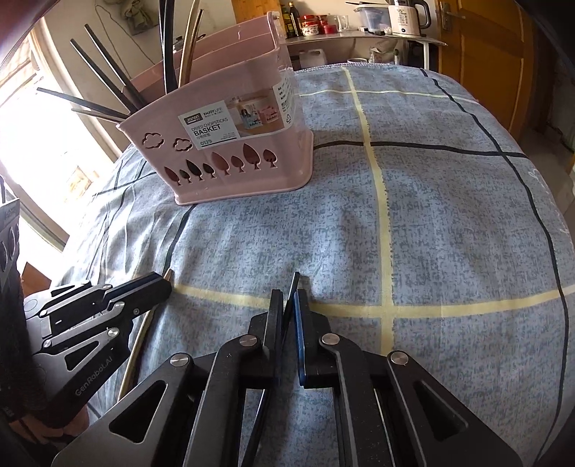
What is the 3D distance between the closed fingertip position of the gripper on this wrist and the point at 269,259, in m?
0.032

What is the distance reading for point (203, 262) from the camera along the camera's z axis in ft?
0.526

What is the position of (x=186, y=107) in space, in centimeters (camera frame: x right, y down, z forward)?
(-6.8, -9.1, 12.0)

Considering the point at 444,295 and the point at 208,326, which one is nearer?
the point at 444,295

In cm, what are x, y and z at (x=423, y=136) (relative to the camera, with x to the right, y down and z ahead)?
(13.9, -10.6, 17.4)

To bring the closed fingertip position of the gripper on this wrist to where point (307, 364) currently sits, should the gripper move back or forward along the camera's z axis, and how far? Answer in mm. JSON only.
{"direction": "back", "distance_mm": 60}

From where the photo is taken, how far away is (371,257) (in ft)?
0.415

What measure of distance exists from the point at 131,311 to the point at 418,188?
8.71 inches

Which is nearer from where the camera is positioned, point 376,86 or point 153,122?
point 153,122

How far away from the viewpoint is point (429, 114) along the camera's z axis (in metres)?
0.193

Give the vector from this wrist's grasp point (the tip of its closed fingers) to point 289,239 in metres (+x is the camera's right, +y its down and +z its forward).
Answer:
(0.001, -0.038, 0.022)

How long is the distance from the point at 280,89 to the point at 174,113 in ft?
0.250

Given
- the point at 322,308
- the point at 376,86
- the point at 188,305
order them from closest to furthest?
the point at 322,308, the point at 188,305, the point at 376,86

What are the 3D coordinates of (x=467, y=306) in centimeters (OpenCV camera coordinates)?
(10.6, 3.8, 9.2)

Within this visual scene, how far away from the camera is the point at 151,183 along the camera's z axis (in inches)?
10.00

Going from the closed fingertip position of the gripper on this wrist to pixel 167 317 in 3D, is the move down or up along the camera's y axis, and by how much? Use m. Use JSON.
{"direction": "down", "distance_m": 0.021}

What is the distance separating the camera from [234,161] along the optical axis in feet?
0.548

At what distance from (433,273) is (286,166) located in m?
0.129

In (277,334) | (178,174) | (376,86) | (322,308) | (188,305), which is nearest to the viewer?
(277,334)

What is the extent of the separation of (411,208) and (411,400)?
0.407 feet

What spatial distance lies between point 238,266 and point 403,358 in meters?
0.118

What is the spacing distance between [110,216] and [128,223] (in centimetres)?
7.9

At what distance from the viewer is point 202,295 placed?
14.5cm

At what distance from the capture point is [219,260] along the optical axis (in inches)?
6.24

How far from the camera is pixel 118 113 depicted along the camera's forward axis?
0.424 feet

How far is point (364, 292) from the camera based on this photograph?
11.7 cm

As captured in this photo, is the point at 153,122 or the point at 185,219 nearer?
the point at 153,122
